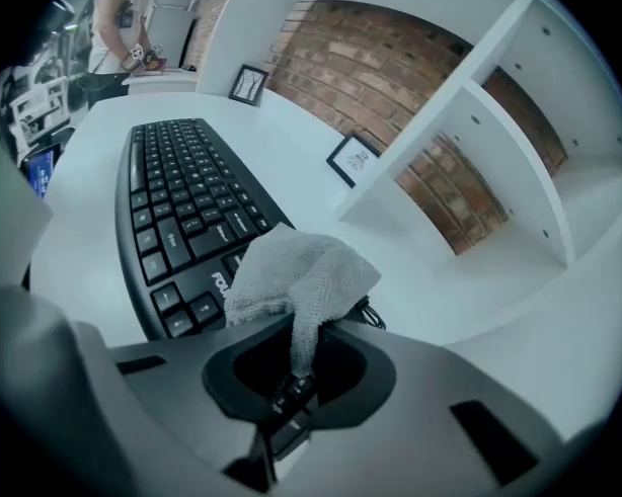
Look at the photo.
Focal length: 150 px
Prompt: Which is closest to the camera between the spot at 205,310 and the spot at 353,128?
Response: Pretty sure it's the spot at 205,310.

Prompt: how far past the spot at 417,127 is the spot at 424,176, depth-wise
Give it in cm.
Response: The spot at 424,176 is 23.0cm farther back.

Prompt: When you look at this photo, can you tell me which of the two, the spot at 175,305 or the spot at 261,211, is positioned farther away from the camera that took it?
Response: The spot at 261,211 is farther.

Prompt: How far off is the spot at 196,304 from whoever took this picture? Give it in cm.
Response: Close to 9.0cm.

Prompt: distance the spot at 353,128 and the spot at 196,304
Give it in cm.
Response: ~56.5cm

